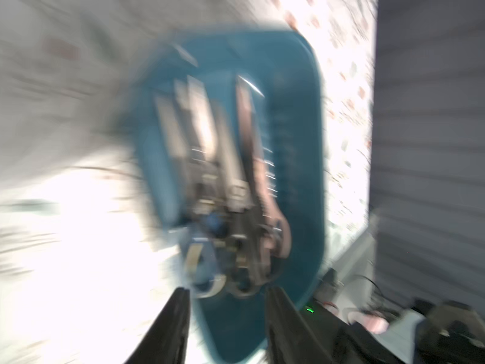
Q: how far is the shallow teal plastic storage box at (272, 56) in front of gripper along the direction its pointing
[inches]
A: Roughly 5.5 inches
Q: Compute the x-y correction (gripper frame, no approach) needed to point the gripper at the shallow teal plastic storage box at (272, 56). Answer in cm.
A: Right: 4.1 centimetres, then up: 9.9 centimetres
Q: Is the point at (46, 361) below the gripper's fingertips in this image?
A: Yes
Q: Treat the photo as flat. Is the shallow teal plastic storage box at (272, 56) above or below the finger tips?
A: Above
